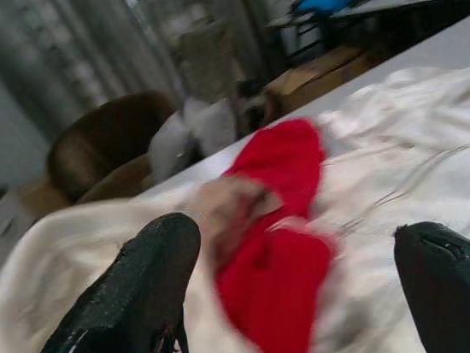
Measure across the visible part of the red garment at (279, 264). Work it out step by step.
Physical span ≈ 4.8 cm
Endpoints: (231, 260), (327, 268)
Span in pixels = √((327 − 231)² + (268 − 260)²) = 96 px
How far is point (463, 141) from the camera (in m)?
0.29
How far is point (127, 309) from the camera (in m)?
0.06
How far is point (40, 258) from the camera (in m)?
0.17
